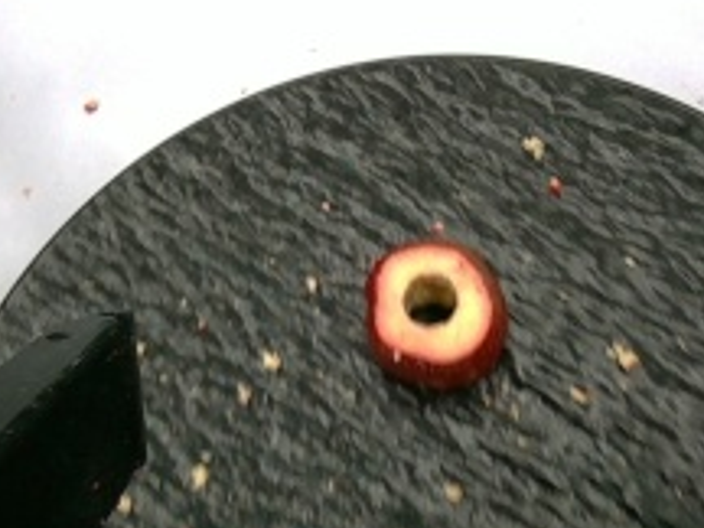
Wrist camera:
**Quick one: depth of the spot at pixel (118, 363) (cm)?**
Around 9.0 centimeters.

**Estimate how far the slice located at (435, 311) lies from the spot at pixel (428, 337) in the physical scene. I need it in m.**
Around 0.008 meters.

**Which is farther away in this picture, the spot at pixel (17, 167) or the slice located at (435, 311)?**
The spot at pixel (17, 167).

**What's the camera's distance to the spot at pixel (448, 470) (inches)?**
Around 5.7 inches.

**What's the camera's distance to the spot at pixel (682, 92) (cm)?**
Around 18.1 centimeters.

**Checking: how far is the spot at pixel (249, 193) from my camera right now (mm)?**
Around 174 millimeters.

